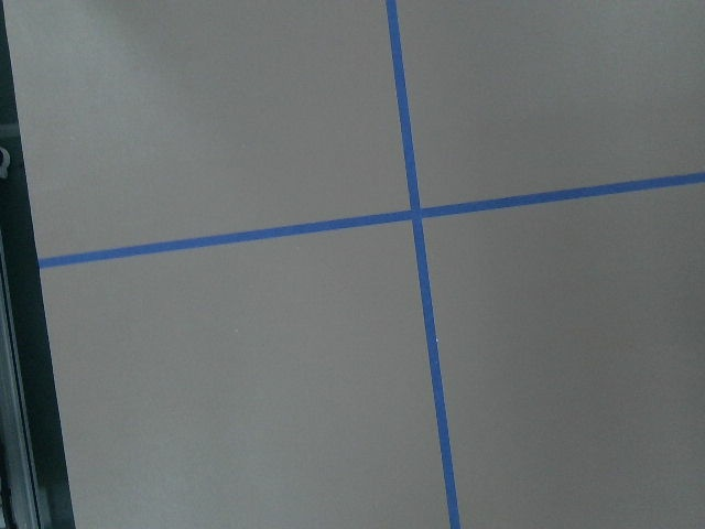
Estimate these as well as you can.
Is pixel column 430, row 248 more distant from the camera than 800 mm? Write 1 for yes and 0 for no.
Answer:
0
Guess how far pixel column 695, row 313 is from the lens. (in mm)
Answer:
505
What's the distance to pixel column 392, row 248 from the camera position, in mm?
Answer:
516
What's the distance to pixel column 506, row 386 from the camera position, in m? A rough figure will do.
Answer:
0.51
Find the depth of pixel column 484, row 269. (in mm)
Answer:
513
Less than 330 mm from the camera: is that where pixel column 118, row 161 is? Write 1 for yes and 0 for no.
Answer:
0
